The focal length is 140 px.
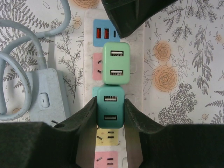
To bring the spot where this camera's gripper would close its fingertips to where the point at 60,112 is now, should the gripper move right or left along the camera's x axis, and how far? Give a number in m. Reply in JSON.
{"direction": "left", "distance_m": 0.064}

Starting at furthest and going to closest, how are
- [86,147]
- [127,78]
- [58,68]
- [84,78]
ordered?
[58,68] → [84,78] → [127,78] → [86,147]

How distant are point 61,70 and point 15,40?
0.215ft

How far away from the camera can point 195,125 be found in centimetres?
3.4

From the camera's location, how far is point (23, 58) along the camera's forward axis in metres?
0.19

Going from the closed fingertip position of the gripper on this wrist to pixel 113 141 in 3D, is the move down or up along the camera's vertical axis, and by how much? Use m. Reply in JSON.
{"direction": "down", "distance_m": 0.056}

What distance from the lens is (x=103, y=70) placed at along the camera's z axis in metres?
0.13

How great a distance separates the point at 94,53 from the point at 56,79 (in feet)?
0.19

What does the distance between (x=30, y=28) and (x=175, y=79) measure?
226mm

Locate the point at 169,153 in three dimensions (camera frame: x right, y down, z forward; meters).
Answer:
(0.014, 0.017, 0.033)

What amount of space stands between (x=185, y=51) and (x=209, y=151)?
219 mm

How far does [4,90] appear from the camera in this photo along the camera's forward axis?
19.0 cm

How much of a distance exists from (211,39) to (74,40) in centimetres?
21.4

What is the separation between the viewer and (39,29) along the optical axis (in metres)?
0.19

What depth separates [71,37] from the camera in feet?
0.65

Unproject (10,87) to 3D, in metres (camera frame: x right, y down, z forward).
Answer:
(-0.142, 0.006, 0.191)

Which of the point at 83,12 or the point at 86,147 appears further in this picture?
the point at 83,12

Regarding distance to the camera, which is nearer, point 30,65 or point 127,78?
point 127,78

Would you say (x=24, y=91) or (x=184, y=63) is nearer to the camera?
(x=24, y=91)

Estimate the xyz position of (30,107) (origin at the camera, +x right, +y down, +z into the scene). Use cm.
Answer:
(-10.2, 3.0, 16.9)

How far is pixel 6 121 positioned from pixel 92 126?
7.00 inches

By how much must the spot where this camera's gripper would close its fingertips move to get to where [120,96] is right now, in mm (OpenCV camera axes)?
(10, -7, -17)

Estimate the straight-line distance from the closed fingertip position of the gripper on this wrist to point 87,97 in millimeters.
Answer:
41

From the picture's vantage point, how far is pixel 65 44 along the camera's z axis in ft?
0.65

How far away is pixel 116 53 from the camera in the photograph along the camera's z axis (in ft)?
0.43

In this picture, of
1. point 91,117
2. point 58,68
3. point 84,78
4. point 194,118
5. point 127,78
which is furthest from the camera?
point 194,118

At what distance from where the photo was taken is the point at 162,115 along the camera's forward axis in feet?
0.71
